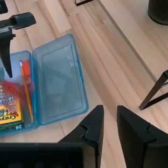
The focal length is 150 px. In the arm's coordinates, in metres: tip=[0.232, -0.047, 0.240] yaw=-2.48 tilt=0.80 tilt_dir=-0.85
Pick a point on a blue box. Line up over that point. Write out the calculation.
Blue box: pixel (61, 81)
Spot straight below the gripper: (110, 142)
Gap right in the picture ≈ -0.123 m
Gap up in the picture ≈ 0.151 m
Picture right, in the arm's axes = (cos(yaw), sin(yaw)) = (cos(-2.48), sin(-2.48)) = (-0.789, -0.614)
Picture up, in the arm's axes = (-sin(yaw), cos(yaw)) = (0.614, -0.789)
Move = gap right · picture right + gap up · picture up = -0.123 · (-0.789, -0.614) + 0.151 · (0.614, -0.789) = (0.190, -0.044) m
New position = tip + move = (0.232, -0.047) + (0.190, -0.044) = (0.422, -0.091) m
Distance to move = √(0.190² + (-0.044)²) = 0.195 m
Lined up already (within 0.02 m)? 0.195 ≥ 0.02, so no
